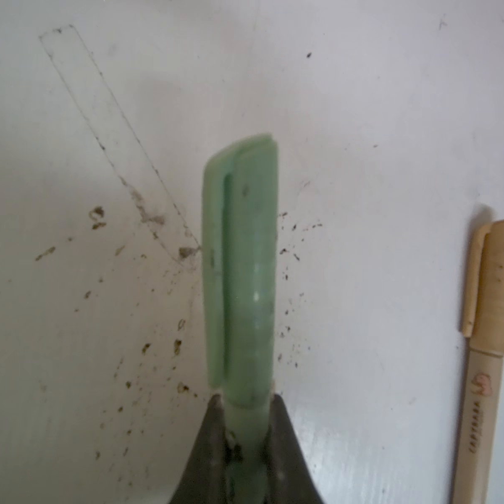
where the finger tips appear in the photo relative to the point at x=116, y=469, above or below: Above.
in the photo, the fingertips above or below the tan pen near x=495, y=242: Below.
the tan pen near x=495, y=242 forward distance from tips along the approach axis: 5.1 centimetres.
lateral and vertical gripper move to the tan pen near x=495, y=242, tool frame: Right: 11.1 centimetres, then up: 3.4 centimetres.
